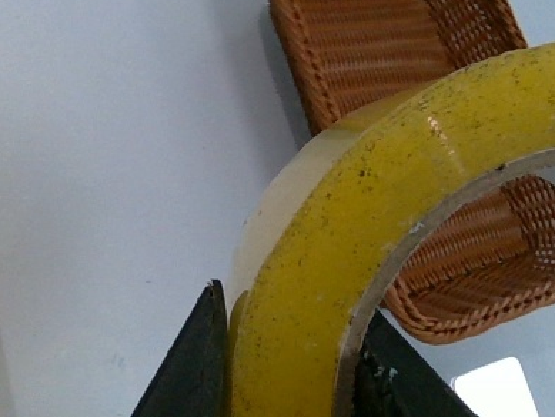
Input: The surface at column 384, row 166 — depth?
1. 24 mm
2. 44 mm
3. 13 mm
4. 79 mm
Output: 4. 79 mm
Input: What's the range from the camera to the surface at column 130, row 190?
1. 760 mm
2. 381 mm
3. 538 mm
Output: 2. 381 mm
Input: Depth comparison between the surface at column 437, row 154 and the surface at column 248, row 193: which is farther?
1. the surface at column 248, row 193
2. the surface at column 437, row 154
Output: 1. the surface at column 248, row 193
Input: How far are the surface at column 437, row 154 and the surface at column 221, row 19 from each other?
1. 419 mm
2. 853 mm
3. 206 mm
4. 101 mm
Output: 1. 419 mm
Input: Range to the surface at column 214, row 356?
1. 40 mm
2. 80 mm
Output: 2. 80 mm
